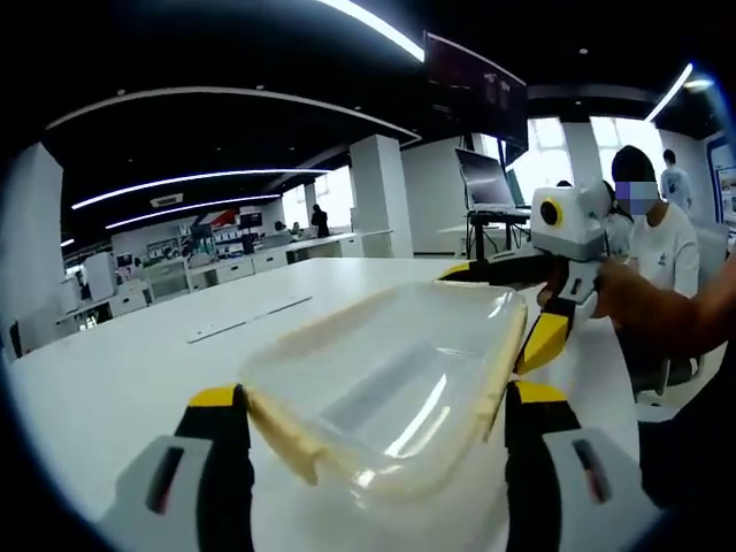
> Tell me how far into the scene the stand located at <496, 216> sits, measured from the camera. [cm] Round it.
~69 cm.
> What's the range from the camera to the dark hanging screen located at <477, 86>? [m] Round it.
~0.64 m.
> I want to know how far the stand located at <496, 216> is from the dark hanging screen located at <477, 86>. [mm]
~513 mm.
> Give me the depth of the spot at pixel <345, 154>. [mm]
~5076 mm.
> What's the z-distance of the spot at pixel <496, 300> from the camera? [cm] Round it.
~20 cm.
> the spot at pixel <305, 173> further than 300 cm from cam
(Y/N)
Y.
